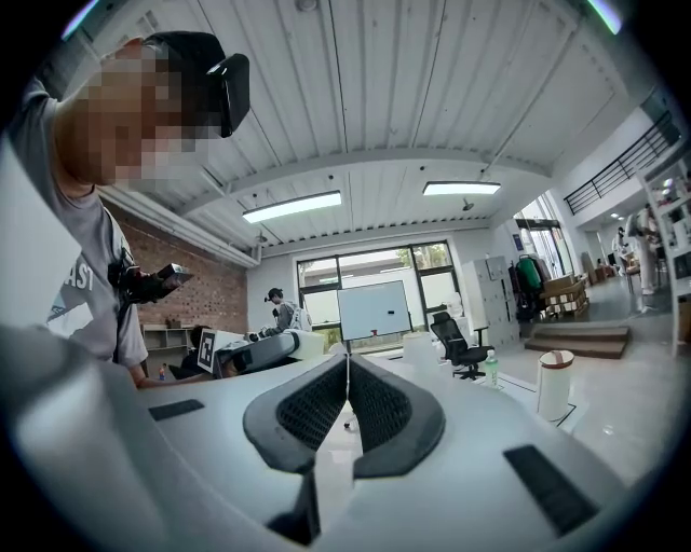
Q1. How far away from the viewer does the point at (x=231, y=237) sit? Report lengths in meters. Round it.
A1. That's 2.70 m.

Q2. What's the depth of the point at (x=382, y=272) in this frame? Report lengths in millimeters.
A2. Its depth is about 3490 mm.

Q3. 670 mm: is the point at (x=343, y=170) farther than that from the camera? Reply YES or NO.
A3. YES

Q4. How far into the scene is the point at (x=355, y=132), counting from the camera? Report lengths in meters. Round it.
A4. Roughly 1.27 m from the viewpoint.

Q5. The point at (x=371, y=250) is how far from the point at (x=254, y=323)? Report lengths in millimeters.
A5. I'd say 3002 mm.

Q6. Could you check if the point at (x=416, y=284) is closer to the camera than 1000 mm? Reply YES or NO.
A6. NO

